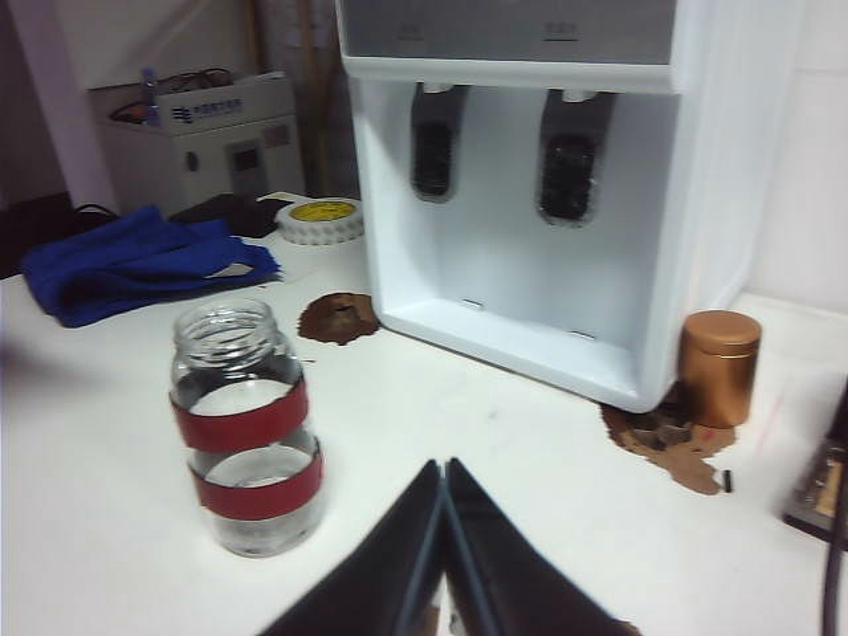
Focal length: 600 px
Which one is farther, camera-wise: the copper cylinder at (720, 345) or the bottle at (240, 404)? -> the copper cylinder
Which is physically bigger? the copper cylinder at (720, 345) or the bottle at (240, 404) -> the bottle
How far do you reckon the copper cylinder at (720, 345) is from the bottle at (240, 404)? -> roughly 0.289 m
